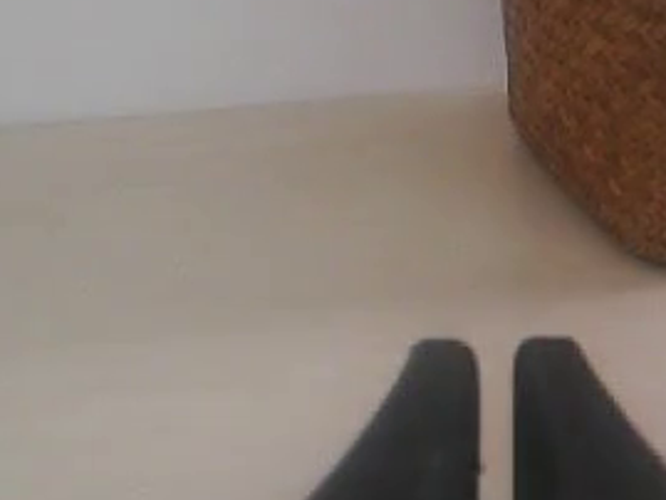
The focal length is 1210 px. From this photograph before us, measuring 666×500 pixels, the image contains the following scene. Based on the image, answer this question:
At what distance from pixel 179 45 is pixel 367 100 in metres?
0.101

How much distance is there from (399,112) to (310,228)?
11.6 centimetres

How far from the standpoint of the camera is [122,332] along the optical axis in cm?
49.7

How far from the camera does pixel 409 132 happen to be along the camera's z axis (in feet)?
2.036

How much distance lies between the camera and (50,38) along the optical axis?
62.0cm

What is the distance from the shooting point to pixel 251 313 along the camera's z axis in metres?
0.502

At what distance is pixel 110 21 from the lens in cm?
61.7

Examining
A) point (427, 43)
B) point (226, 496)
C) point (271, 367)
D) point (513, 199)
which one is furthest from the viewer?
point (427, 43)

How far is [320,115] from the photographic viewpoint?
64.0cm

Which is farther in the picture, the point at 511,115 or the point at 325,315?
the point at 511,115

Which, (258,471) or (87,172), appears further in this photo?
(87,172)

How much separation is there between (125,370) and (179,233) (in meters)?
0.092

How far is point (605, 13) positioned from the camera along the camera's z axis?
45.5 centimetres

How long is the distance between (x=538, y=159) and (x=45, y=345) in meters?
0.242

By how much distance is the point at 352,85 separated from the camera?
0.652m

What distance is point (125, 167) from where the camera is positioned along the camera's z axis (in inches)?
23.84

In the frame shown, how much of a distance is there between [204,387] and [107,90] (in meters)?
0.227

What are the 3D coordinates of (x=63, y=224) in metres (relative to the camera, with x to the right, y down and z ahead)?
(-0.118, -0.013, 0.566)

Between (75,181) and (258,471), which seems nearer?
(258,471)

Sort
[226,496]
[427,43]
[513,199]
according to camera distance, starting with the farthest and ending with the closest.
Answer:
[427,43] > [513,199] > [226,496]

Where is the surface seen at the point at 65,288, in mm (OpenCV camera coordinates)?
(-108, 15, 525)

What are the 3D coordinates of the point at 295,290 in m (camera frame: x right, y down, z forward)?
(-0.015, 0.017, 0.513)
